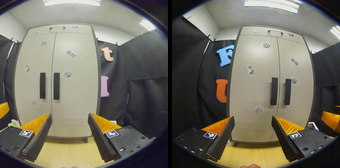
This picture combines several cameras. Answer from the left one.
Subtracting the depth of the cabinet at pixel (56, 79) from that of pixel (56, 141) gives 2.9 inches.
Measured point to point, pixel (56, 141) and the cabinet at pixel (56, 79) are 22.8 inches apart.
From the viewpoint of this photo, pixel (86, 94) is 15.5 inches away.
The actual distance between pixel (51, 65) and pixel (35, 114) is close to 13.3 inches.
